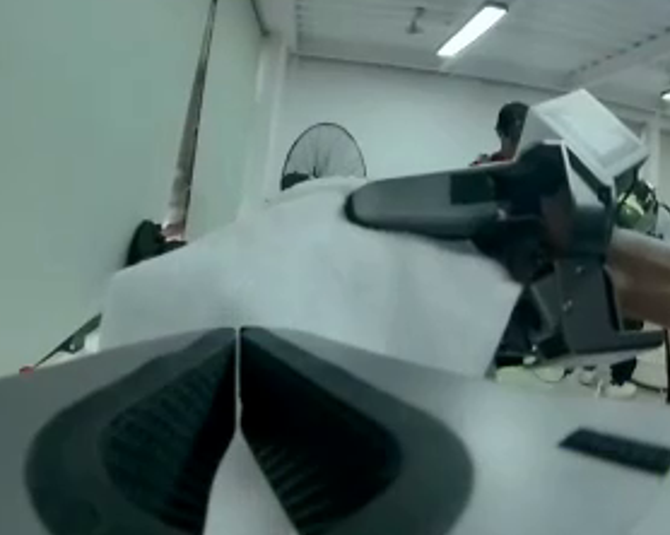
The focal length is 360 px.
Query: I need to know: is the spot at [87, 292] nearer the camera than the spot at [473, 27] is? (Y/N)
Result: Y
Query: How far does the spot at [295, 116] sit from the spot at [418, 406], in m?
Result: 4.37
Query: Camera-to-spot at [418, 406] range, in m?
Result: 0.08
